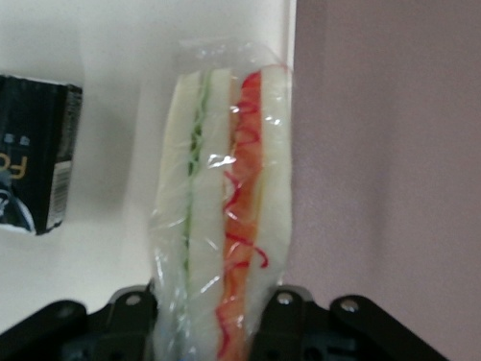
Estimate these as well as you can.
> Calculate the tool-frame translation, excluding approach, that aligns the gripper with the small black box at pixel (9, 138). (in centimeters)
9.7 cm left / 5.1 cm up
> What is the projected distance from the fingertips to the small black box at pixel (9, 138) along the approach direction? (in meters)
about 0.020 m
